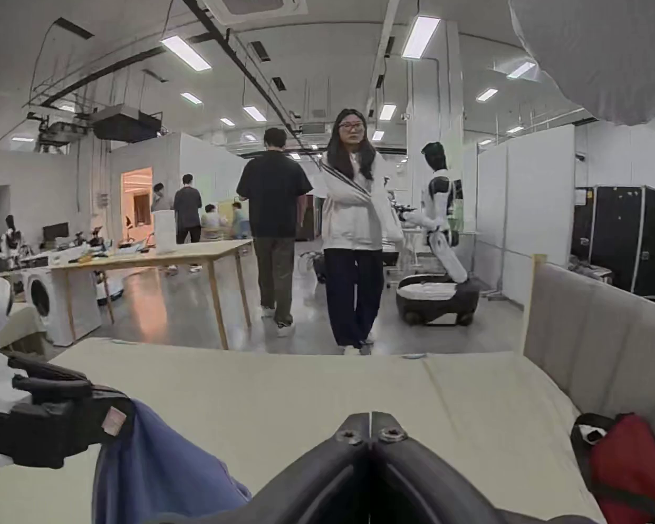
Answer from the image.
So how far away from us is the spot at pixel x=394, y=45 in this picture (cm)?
approx. 547.5 centimeters
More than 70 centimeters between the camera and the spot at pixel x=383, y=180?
yes
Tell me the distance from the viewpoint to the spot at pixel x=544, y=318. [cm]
approx. 78.3 centimeters
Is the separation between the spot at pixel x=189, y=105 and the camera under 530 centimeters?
no
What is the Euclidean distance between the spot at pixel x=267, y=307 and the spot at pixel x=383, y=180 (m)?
approx. 1.642 meters
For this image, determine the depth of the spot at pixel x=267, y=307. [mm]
approx. 2759 millimeters
